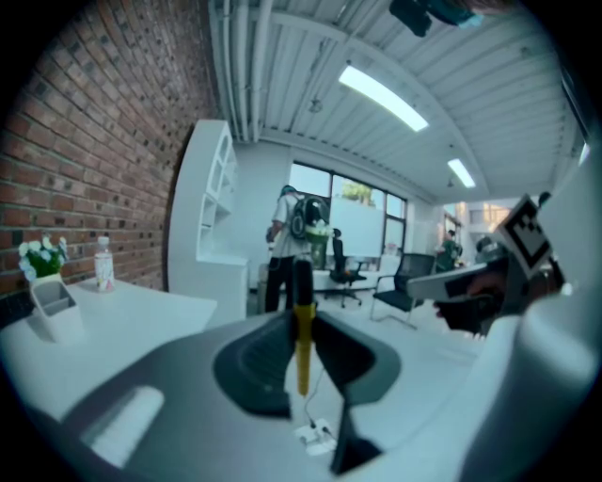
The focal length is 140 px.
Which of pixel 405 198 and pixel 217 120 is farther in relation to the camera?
pixel 405 198

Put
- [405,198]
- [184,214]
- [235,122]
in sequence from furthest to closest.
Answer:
[405,198] → [235,122] → [184,214]

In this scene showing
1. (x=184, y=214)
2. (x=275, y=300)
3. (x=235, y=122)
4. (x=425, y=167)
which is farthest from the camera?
(x=425, y=167)

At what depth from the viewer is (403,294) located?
4.819 feet

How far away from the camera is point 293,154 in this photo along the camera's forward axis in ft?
7.760

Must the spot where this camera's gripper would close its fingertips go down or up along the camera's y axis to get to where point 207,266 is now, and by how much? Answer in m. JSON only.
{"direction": "down", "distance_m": 0.125}

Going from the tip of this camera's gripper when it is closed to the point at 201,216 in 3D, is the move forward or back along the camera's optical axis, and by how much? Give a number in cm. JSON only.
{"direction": "forward", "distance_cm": 79.2}

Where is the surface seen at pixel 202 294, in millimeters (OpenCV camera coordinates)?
(-743, 390, 901)

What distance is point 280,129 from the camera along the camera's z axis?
2130 mm

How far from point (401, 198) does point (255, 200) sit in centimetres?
389.2

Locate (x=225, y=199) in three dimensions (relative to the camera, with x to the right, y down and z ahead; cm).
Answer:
(-85.9, -48.5, 144.0)

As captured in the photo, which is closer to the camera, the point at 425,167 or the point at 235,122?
the point at 235,122

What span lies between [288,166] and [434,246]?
12.990 ft

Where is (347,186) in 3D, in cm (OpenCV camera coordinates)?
(102.6, -124.8, 298.5)

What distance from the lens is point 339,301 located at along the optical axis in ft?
7.446

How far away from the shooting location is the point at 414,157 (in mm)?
2232

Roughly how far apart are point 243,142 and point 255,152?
0.856 feet

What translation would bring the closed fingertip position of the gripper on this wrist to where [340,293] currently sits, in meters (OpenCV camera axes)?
(0.740, 0.951, 2.533)

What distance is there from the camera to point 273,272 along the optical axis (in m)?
1.253

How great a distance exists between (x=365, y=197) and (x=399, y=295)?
2.448 meters

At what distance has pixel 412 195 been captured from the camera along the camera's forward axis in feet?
11.159

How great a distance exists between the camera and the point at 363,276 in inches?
86.33

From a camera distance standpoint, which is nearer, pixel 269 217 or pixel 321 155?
pixel 269 217

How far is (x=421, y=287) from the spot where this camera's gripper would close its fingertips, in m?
0.146

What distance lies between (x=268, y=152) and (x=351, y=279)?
253.3cm

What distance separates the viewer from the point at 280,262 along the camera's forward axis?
1.243 m

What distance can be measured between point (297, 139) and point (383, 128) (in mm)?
1492
